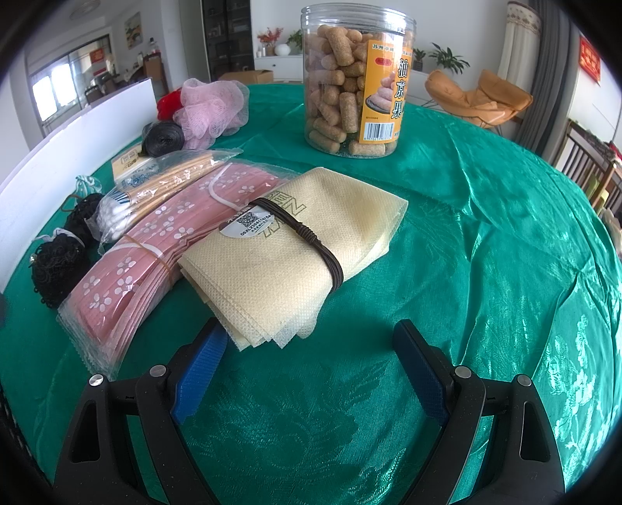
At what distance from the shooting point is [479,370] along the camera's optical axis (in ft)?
0.32

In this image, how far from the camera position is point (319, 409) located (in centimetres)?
9.3

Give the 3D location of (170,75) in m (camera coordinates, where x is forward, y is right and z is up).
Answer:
(2.602, -2.276, 2.998)

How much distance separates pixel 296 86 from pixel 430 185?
1.321ft

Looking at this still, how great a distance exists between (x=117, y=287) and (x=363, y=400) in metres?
0.14

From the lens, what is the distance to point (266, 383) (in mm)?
100

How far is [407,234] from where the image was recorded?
6.20 inches

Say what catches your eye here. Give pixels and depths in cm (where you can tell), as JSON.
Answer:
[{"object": "glossy green cloth", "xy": [486, 241], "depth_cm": 15.5}, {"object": "round QR-code sticker", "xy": [243, 223], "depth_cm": 11.7}, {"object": "pink mesh puff", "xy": [212, 107]}, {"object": "orange chair", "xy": [480, 99], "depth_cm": 118.5}, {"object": "folded cream non-woven cloth", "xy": [287, 252], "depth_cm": 10.9}, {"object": "white board", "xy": [74, 155]}]

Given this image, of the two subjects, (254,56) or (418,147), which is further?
(254,56)

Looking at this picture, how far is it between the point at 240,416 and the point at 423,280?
0.411 ft

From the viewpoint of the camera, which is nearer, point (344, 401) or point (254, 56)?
point (344, 401)

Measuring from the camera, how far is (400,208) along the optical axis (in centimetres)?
12.0

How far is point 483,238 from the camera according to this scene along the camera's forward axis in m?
0.16

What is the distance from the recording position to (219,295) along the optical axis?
91 millimetres

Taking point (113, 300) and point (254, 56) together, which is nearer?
point (113, 300)

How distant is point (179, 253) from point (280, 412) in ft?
0.32

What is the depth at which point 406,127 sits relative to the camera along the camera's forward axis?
0.28 m

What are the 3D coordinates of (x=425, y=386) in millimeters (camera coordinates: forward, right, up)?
(73, 44, -48)
